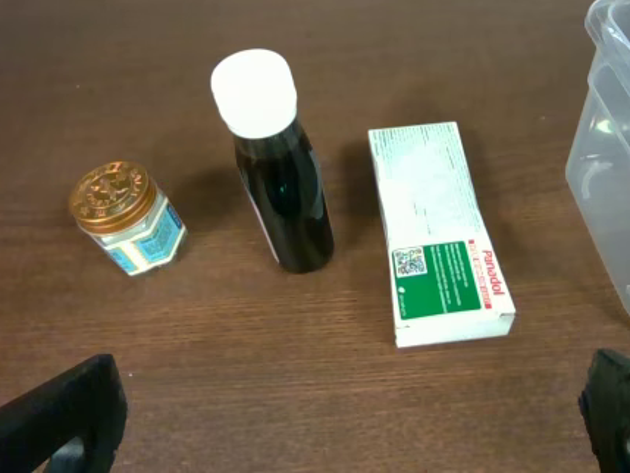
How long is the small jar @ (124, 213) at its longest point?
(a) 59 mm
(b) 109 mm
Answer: a
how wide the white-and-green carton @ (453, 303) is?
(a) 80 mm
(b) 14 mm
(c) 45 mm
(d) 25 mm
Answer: c
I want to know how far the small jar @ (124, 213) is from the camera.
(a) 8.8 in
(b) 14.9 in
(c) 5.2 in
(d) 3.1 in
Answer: a
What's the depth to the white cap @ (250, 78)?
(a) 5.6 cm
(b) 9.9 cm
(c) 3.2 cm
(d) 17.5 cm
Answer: d
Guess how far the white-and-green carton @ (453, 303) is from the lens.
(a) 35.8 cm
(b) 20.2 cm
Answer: b
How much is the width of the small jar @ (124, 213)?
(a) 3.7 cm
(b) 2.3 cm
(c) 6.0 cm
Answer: a
